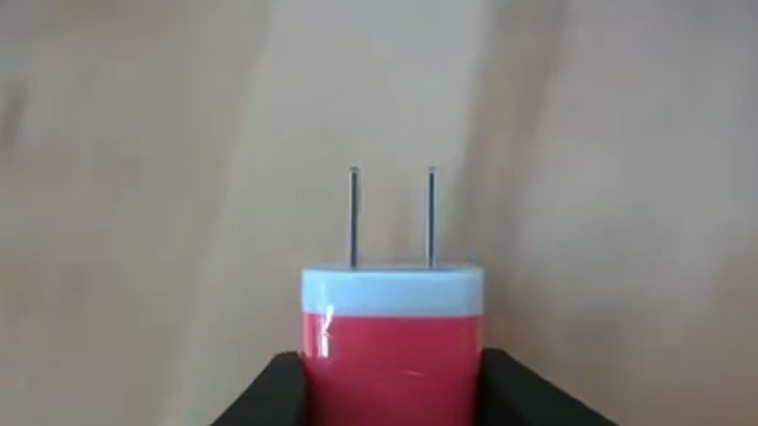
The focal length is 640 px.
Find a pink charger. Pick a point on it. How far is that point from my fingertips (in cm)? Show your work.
Where the fingertips would meet: pixel (398, 376), depth: about 11.0 cm
Pink charger: pixel (393, 317), depth: about 9.0 cm
Forward = object depth - fingertip depth = 9.0 - 11.0 = -2.0 cm
Right of the fingertips: about -0.2 cm
Down from the fingertips: about -1.2 cm
Total distance = sqrt(forward^2 + right^2 + down^2) = sqrt((-2.0)^2 + (-0.2)^2 + (-1.2)^2) = 2.3 cm
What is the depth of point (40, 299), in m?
0.122
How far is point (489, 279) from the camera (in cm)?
11.8
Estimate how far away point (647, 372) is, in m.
0.117
